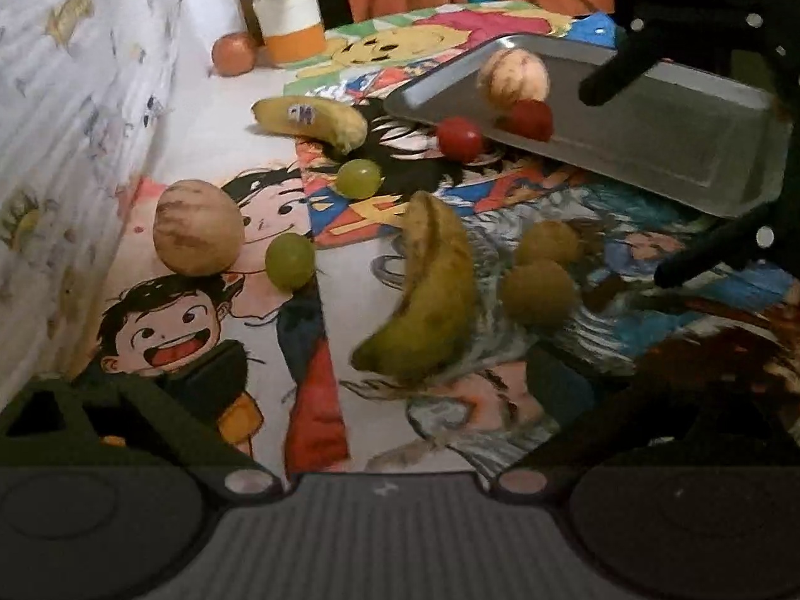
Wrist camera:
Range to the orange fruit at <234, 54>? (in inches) The camera sees the orange fruit at <234, 54> at a depth of 22.0 inches.
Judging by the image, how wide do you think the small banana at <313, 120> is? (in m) Side to side, the width of the small banana at <313, 120> is about 0.031 meters.
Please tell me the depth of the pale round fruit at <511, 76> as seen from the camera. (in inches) The camera sees the pale round fruit at <511, 76> at a depth of 11.6 inches.
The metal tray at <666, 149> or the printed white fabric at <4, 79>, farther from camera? Ranking the metal tray at <666, 149> and the printed white fabric at <4, 79> by depth, the farther comes out as the metal tray.
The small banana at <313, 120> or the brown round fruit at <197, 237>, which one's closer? Between the small banana at <313, 120> and the brown round fruit at <197, 237>, the nearer to the camera turns out to be the brown round fruit.
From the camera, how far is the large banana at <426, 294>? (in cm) Along the camera's viewing axis, the large banana at <426, 294> is 16.7 centimeters out.
